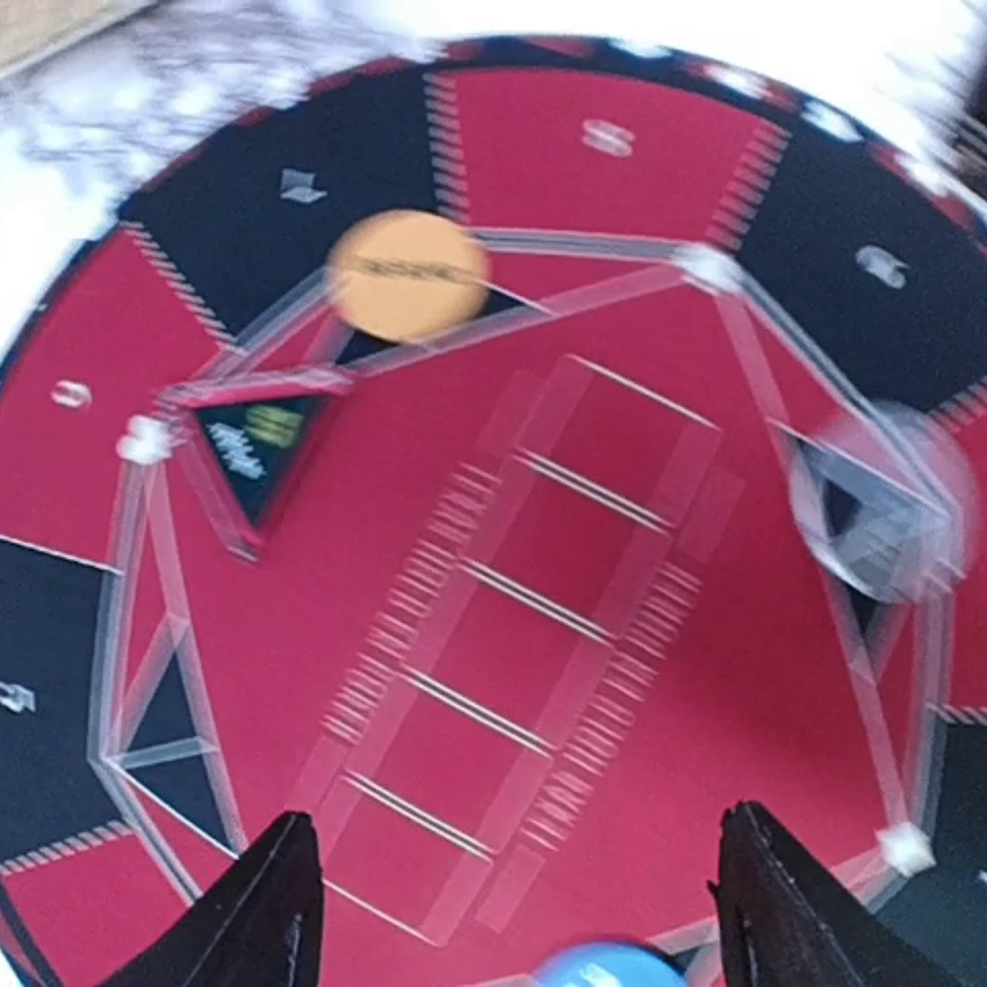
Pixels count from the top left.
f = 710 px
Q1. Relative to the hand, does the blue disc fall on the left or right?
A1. Right.

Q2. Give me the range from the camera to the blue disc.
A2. 18.2 cm.

